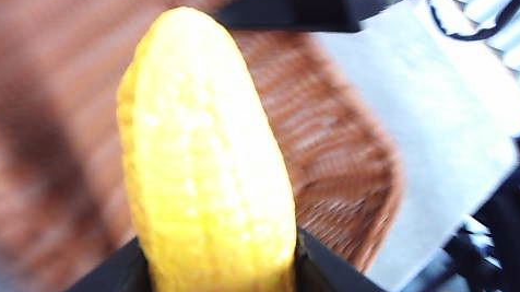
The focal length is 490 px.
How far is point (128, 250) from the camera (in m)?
0.10
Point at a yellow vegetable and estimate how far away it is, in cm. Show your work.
Location: (207, 176)
Opposite edges: (136, 226), (292, 198)
Span in the image = √((292 − 136)² + (226 − 198)²) = 158 px
Real span ≈ 3.4 cm
Distance = focal length × real span / span in the image = 490 × 3.4 / 158 = 10.5 cm
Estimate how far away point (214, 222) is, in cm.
10.0
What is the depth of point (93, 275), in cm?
9.3
